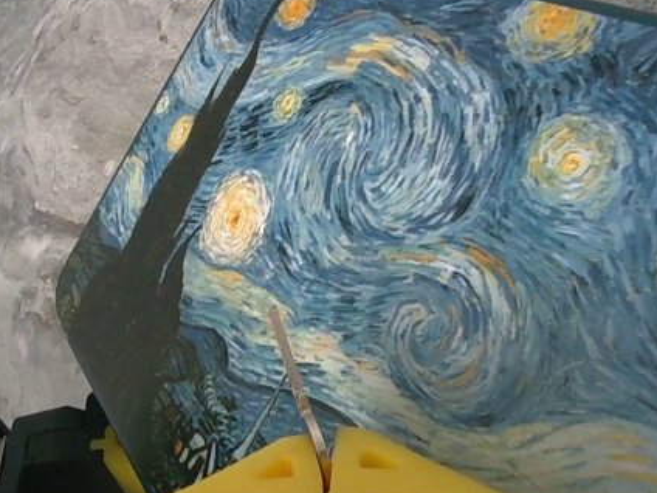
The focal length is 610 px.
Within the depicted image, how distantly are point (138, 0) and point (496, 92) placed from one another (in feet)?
1.113

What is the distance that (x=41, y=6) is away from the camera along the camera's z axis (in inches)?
19.58

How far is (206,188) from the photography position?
5.86 inches

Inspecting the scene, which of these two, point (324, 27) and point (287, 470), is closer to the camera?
point (287, 470)

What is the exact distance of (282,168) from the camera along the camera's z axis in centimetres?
13.4

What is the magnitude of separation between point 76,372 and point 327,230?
23.1 cm

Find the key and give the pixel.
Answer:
(298, 385)

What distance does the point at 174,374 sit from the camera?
136 mm

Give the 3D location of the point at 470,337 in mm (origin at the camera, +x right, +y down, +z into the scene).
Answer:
(23, 14, 97)

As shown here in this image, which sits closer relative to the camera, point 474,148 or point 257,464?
point 257,464

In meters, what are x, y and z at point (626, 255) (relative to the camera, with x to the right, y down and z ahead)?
(0.043, 0.001, 0.087)

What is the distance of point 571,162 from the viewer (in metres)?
0.094

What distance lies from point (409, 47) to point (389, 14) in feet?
0.035

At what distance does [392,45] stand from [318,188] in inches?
1.29

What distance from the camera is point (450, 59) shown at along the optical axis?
0.370ft

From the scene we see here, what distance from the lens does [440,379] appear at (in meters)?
0.098

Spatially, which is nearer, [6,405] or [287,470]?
[287,470]

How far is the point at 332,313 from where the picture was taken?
0.376ft
